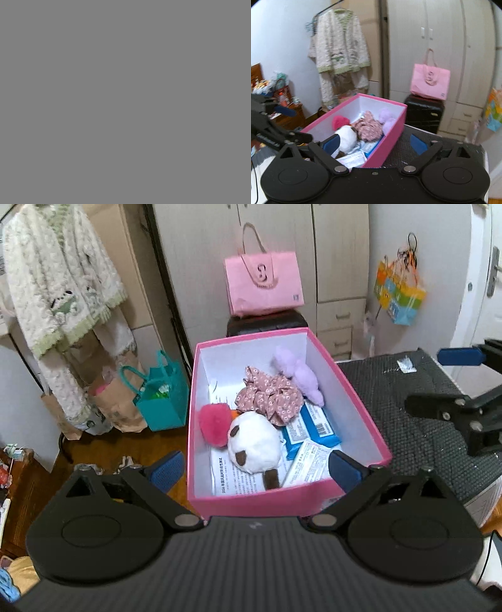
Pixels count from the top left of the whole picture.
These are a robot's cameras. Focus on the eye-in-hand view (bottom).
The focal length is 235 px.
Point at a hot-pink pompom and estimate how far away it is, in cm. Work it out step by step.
Pixel: (215, 421)
Edges: (215, 403), (217, 447)
Size in the image = sqrt((217 - 215)^2 + (447 - 403)^2) = 44 px
Physical size: about 6.3 cm
Depth = focal length * physical size / size in the image = 235 * 6.3 / 44 = 33.6 cm
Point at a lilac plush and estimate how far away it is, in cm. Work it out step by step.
Pixel: (298, 374)
Edges: (275, 351), (323, 397)
Size in the image = sqrt((323 - 275)^2 + (397 - 351)^2) = 66 px
Physical size: about 11.1 cm
Depth = focal length * physical size / size in the image = 235 * 11.1 / 66 = 39.5 cm
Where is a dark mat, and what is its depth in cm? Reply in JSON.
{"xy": [384, 384], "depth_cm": 43.8}
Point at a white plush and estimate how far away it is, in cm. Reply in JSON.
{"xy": [252, 439], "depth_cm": 29.5}
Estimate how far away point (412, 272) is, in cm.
73.0
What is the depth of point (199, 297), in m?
1.008
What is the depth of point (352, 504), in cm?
6.7
